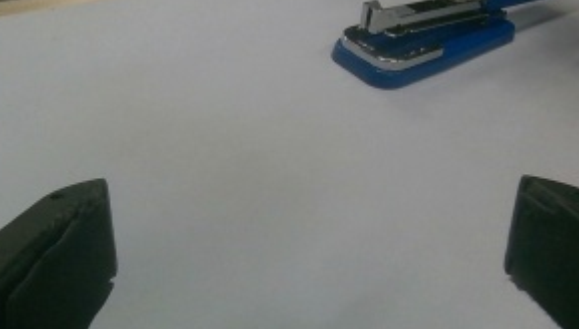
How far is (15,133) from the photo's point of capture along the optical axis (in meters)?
0.22

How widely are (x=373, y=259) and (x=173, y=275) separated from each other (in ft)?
0.26

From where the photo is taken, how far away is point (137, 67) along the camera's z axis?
27.2cm

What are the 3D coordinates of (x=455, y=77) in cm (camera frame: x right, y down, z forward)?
(10.4, -5.5, 28.0)

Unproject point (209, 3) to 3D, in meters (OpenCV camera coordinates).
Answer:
(-0.066, -0.131, 0.352)

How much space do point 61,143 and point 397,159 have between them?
0.17 metres

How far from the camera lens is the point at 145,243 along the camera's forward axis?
0.17 m

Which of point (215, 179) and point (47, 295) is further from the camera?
point (215, 179)

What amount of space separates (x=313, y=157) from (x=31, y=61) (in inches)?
7.83

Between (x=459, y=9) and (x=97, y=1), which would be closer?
(x=459, y=9)

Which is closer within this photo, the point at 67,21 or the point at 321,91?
the point at 321,91

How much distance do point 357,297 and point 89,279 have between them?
0.11 meters

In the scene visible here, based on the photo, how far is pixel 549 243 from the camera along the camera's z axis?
83mm

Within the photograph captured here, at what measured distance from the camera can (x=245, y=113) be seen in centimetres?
24.1

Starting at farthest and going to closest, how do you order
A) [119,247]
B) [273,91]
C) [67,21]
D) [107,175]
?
[67,21] > [273,91] > [107,175] > [119,247]

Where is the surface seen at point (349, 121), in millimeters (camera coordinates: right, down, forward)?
(32, -23, 240)

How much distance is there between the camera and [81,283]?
74 millimetres

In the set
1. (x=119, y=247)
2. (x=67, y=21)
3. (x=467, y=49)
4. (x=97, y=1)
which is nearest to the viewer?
(x=119, y=247)

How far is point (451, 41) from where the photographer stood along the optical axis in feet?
0.96

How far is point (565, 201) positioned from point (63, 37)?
1.037 feet

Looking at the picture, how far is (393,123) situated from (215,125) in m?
0.10

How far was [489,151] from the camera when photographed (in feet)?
0.74

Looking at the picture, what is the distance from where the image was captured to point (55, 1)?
39.9 centimetres
